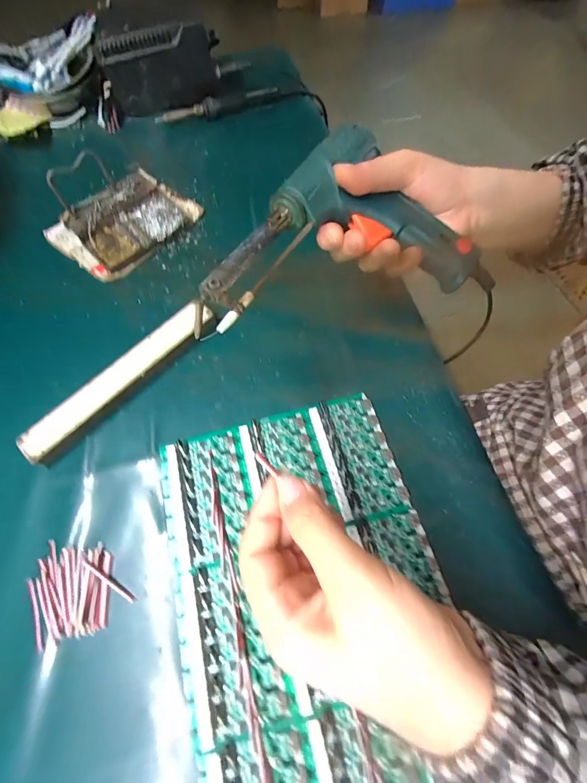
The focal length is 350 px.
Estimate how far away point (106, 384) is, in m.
0.31
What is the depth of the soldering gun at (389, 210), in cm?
24.0
